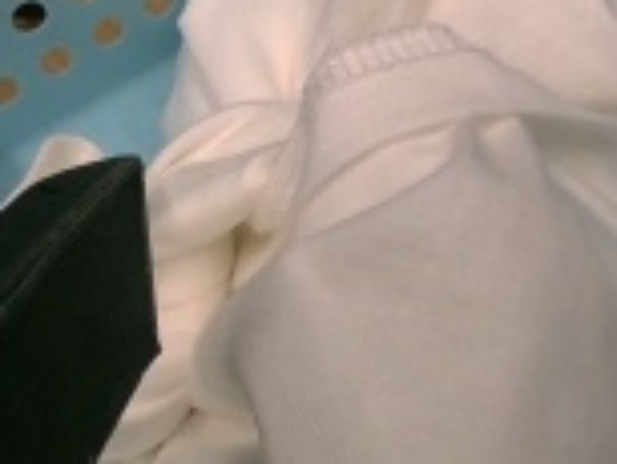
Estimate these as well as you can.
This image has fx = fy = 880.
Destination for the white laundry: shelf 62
(1) Can you tell me whether point (485, 405) or point (58, 429) is closer to the camera?
Solution: Point (58, 429)
(2) So how far away from us is point (131, 38) in this picture?
Solution: 0.232 meters
(3) Which lies at the greater depth: point (199, 159) or point (526, 131)?
Solution: Point (199, 159)
(4) Looking at this photo, what's the depth of the white garment at (461, 272)?
Solution: 0.109 meters
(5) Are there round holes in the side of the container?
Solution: Yes, there are round holes in its side.
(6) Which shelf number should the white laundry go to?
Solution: The white laundry should go to shelf 62.
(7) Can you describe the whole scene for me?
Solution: Soft white and off-white cloth, which looks like clothing, fills most of the view in loose folds. Behind it at the upper left is part of a blue container with round holes. A dark, angular piece, likely part of the gripper, comes in from the left.
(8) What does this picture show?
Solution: It shows a close-up of white fabric items piled in a blue container with round holes, with a black gripper part at the left edge.
